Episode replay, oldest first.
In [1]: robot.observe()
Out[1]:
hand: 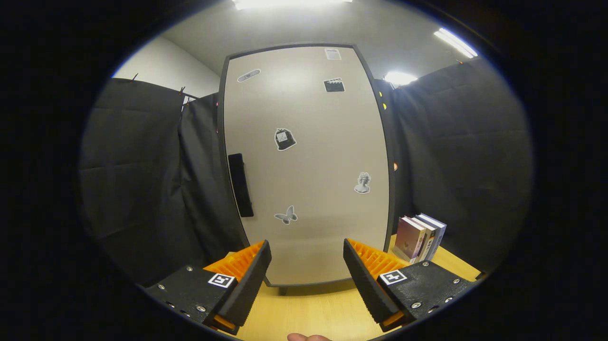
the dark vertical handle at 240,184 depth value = 31 cm
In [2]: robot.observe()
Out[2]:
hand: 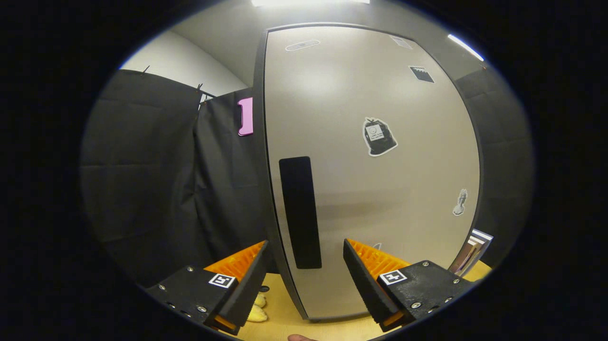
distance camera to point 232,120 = 101 cm
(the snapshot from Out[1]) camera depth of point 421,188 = 83 cm
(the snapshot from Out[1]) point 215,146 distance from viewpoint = 102 cm
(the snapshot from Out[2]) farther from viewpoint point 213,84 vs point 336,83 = Point 213,84
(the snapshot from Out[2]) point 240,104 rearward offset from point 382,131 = 86 cm
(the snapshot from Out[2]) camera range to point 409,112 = 17 cm
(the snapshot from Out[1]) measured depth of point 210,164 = 100 cm
